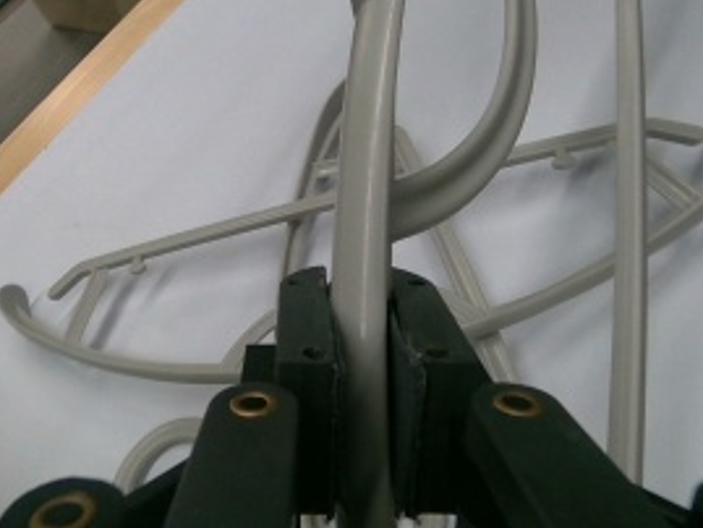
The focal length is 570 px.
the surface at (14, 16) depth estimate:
202 cm
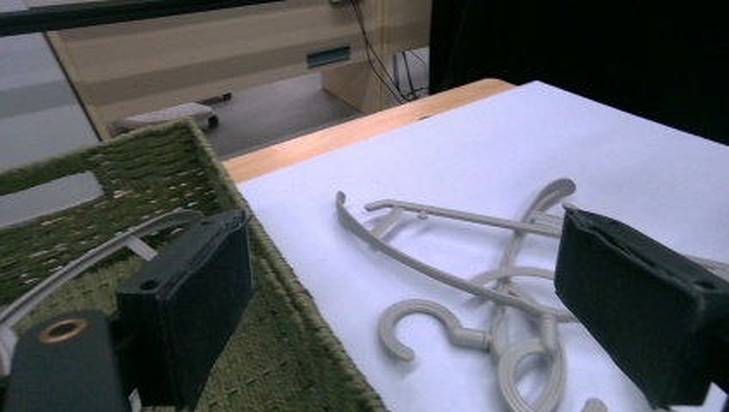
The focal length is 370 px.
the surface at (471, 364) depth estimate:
27 cm
